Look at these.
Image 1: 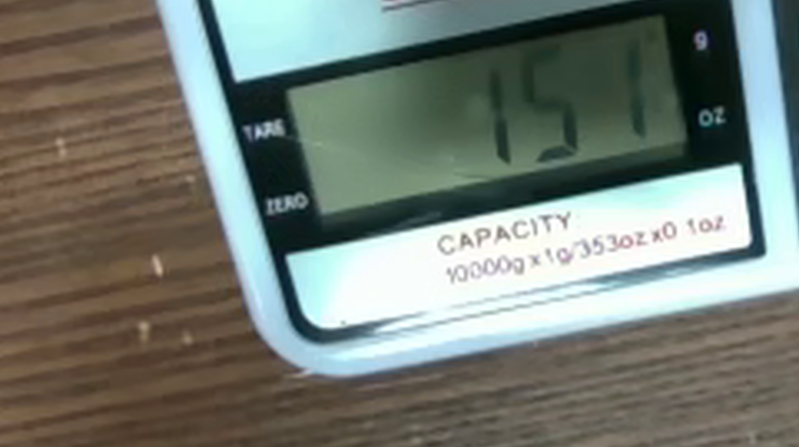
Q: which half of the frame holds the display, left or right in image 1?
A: Right
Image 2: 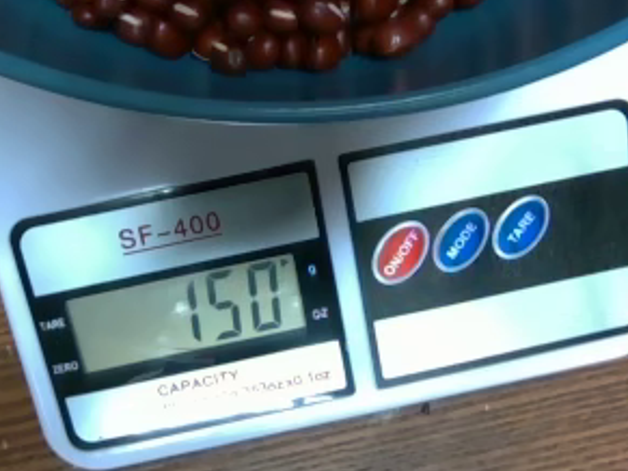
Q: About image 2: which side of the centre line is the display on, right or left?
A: Left
